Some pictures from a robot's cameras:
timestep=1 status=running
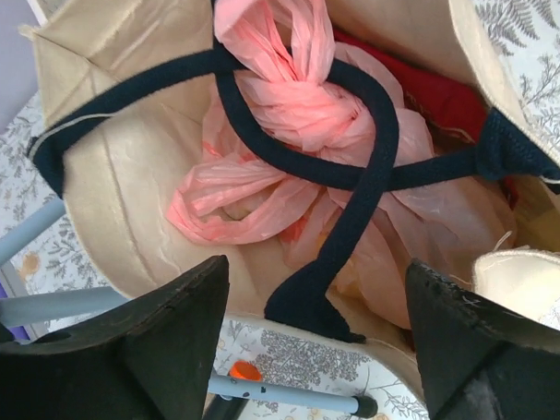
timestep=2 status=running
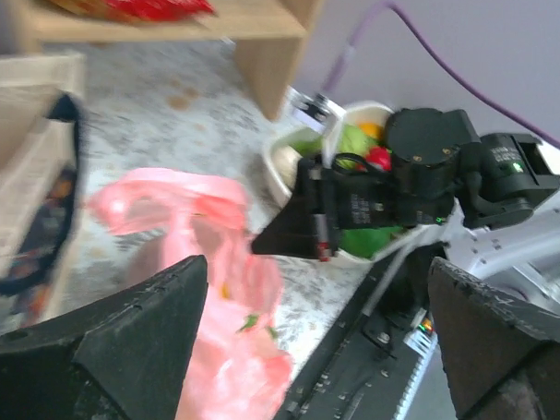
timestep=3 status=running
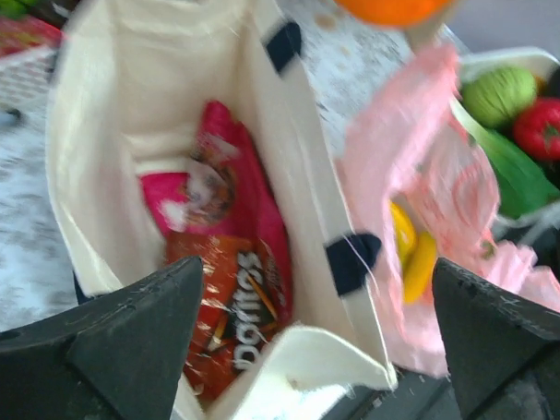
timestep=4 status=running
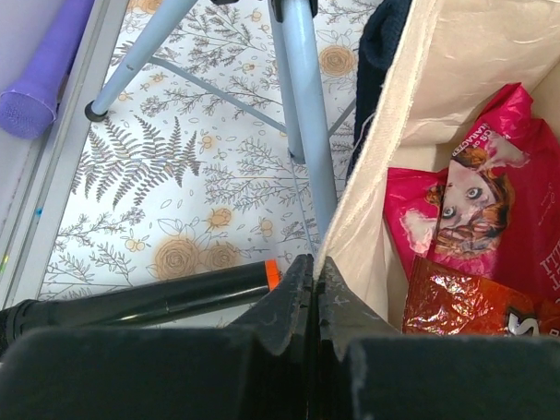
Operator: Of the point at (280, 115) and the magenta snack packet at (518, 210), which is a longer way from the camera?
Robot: The point at (280, 115)
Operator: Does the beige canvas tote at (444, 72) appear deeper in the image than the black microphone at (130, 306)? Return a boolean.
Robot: False
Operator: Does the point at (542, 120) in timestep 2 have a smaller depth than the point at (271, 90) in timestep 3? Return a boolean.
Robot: False
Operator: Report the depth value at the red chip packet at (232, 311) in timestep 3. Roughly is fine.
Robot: Roughly 0.42 m
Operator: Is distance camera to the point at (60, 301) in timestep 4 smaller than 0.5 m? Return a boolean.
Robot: True
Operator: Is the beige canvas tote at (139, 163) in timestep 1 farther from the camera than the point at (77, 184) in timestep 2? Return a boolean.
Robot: False
